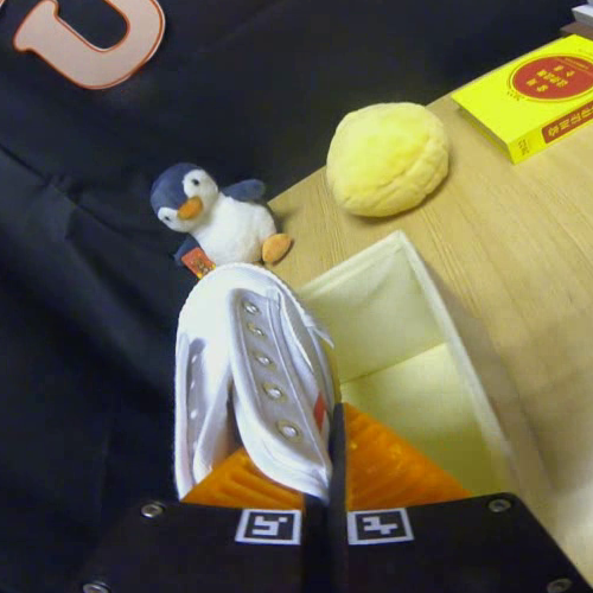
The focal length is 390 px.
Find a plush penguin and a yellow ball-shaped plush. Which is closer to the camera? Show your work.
Plush penguin: at (218, 216), depth ≈ 54.0 cm
Yellow ball-shaped plush: at (387, 157), depth ≈ 41.9 cm
Comparison: 41.9 < 54.0
Closer: yellow ball-shaped plush
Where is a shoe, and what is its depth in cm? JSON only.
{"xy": [249, 355], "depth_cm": 13.0}
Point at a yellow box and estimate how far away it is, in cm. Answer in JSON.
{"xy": [572, 80], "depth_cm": 38.7}
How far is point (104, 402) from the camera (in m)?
0.726
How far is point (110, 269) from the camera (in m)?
0.860
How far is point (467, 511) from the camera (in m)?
0.063
